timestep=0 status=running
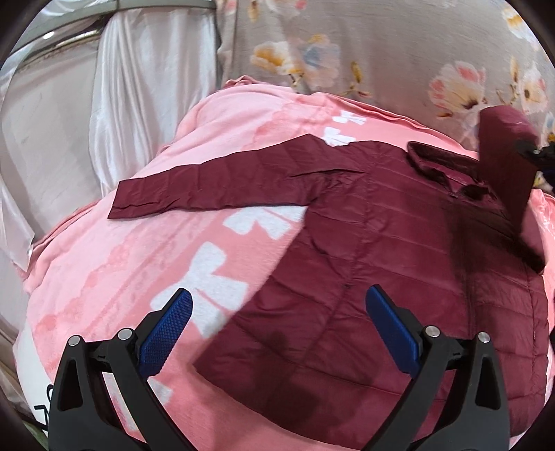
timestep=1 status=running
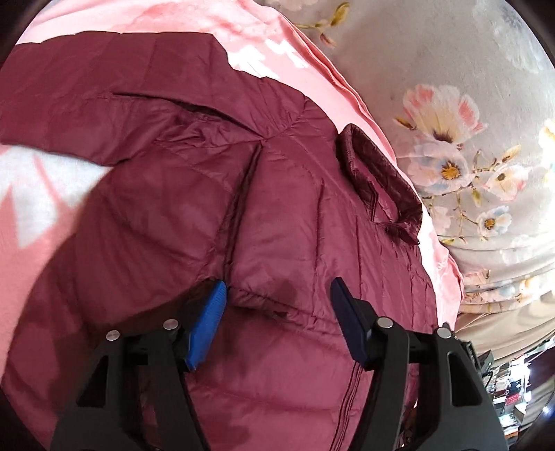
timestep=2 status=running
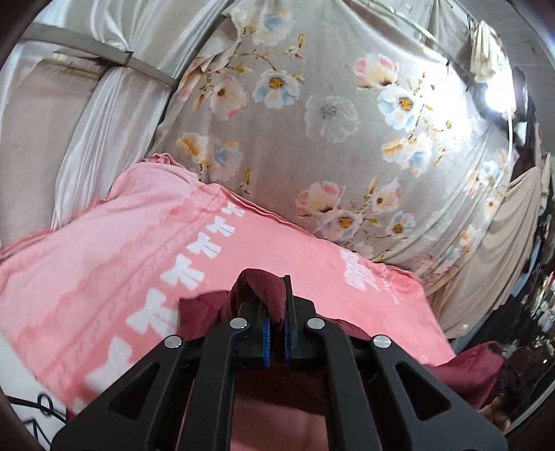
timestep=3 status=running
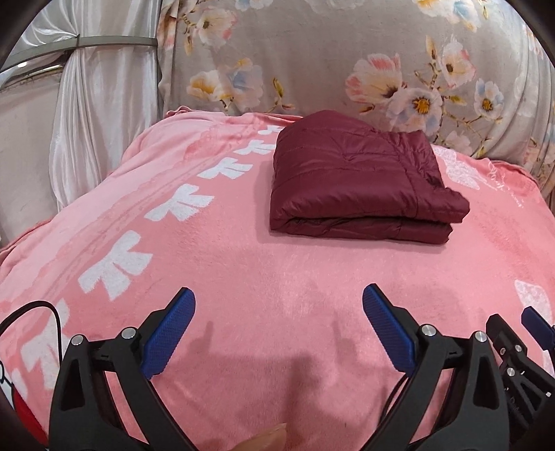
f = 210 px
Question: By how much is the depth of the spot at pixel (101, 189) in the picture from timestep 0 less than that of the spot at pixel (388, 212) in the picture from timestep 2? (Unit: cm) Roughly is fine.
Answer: 55cm

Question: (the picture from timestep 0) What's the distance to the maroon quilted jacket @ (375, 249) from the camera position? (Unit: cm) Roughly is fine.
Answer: 24cm

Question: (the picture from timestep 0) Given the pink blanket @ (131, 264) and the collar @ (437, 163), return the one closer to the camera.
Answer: the pink blanket

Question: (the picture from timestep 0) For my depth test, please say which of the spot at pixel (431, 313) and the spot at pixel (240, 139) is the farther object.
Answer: the spot at pixel (240, 139)

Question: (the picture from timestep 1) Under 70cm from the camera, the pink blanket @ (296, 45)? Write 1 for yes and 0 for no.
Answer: 1

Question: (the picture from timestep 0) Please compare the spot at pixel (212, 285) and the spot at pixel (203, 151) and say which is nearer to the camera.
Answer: the spot at pixel (212, 285)

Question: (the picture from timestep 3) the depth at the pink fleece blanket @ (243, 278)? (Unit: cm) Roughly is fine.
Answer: 20cm

